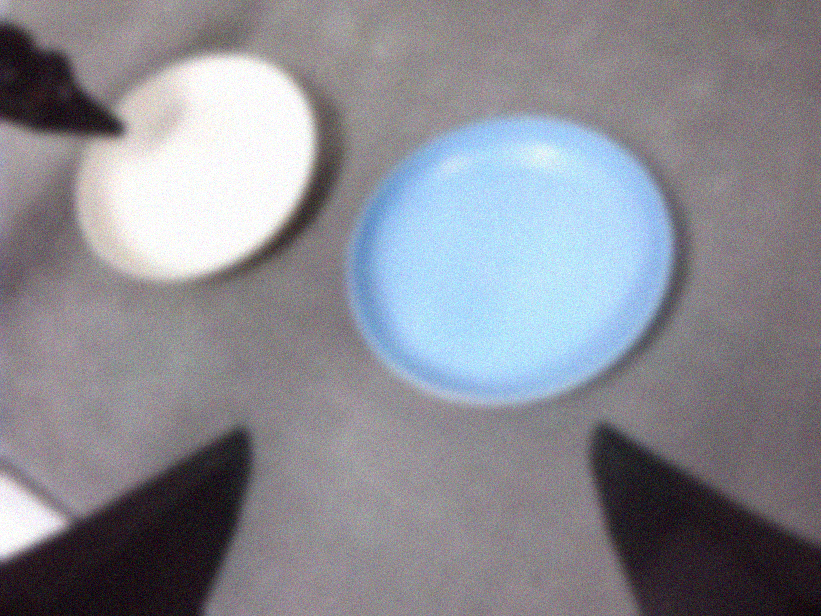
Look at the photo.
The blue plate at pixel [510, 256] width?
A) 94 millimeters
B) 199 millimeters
B)
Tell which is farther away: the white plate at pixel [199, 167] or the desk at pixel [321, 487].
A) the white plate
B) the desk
A)
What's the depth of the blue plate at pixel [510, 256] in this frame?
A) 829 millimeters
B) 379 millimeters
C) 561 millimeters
B)
